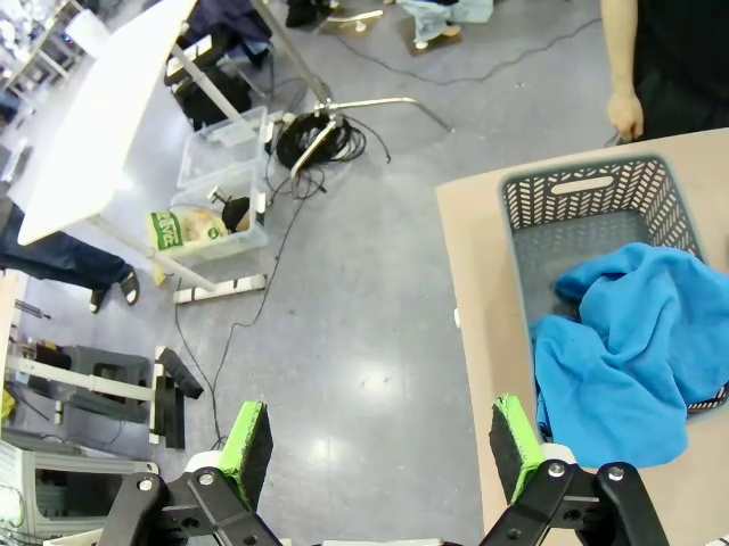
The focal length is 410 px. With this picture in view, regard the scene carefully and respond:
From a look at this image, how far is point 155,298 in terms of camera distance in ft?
6.412

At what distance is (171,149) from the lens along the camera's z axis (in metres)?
2.431

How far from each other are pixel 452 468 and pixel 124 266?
1982 mm

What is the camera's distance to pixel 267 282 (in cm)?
172.4

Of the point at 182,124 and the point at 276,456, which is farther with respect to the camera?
the point at 182,124

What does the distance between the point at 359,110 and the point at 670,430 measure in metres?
1.901

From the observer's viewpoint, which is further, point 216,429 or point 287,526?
point 216,429

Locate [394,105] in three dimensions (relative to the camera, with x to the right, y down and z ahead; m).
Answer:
(0.136, -0.801, 1.841)

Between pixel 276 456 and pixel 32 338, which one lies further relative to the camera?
pixel 32 338

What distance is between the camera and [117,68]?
1272mm

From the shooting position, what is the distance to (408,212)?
5.280 ft

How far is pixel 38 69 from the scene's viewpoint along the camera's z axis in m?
3.999

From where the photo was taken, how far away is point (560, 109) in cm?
153.1

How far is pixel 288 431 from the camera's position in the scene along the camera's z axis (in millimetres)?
1456

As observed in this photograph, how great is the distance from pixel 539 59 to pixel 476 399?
1.799 metres

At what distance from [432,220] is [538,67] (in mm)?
939

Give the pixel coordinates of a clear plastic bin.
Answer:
(223, 193)

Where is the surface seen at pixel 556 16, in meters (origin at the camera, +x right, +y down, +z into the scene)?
(1.014, -1.375, 1.728)
